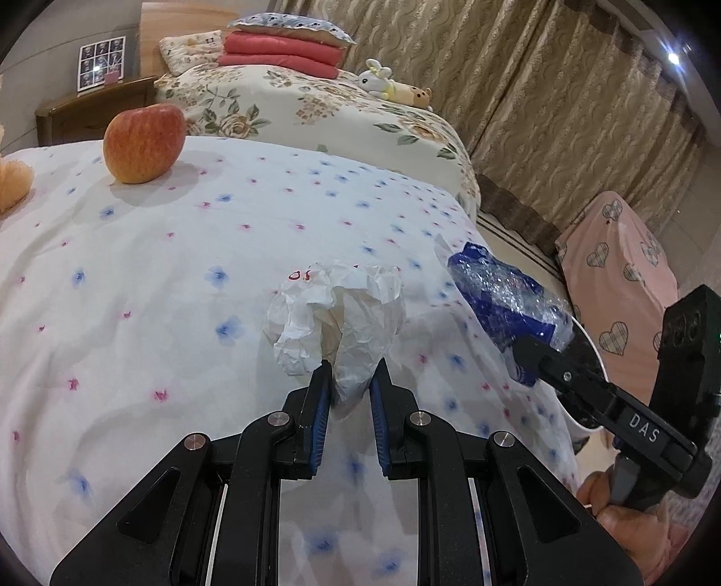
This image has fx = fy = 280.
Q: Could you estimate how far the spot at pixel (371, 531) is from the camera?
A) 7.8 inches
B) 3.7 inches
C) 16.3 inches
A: B) 3.7 inches
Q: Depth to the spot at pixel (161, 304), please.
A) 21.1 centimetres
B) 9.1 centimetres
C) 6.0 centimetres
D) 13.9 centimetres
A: D) 13.9 centimetres
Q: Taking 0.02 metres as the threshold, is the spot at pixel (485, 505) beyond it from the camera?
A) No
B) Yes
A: B) Yes
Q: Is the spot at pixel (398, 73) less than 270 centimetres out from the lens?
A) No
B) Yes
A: B) Yes
